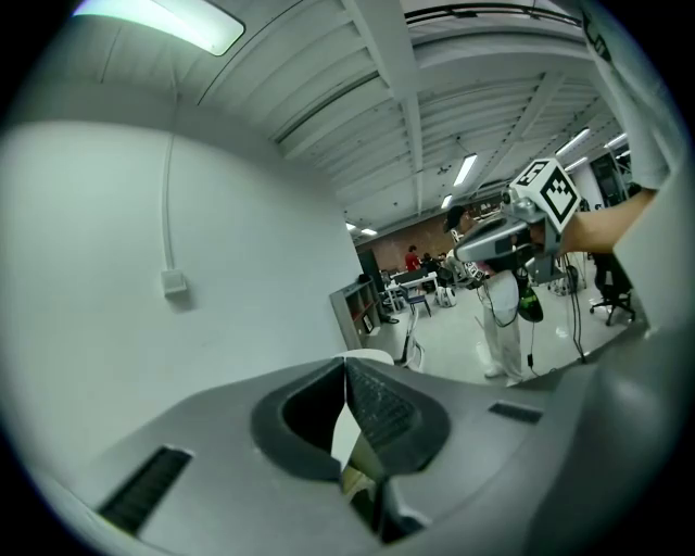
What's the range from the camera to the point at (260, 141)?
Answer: 102.8 centimeters
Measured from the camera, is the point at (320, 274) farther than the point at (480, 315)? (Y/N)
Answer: N
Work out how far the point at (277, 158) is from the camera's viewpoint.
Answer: 119.2 centimeters
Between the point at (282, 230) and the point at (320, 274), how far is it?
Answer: 45.7 centimeters
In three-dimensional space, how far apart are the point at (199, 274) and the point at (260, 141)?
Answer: 122.8 centimeters
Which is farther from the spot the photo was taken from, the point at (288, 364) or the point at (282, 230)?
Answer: the point at (282, 230)
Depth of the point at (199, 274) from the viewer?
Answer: 53.7 centimeters
